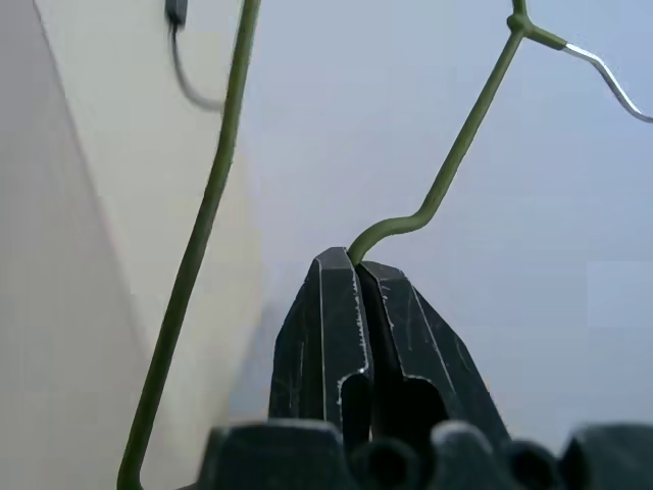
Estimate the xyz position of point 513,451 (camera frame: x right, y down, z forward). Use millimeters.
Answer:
(27, 29, 56)

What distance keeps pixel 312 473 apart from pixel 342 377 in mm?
13

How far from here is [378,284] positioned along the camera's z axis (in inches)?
2.96

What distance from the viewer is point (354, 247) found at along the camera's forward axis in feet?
0.318

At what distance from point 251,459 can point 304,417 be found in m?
0.011

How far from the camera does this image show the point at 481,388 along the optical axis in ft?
0.202

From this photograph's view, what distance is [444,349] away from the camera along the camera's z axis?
64 millimetres

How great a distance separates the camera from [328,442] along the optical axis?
55 mm

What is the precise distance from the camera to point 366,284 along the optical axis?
0.079 meters

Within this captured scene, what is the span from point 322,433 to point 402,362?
0.016 meters

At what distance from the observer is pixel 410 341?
64 mm

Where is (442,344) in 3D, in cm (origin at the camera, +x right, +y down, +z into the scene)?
(1.9, 1.6, 6.5)

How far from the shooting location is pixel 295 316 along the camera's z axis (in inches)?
2.83

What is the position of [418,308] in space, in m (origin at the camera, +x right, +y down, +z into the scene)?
(0.017, 0.011, 0.071)

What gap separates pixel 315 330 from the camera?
0.216ft
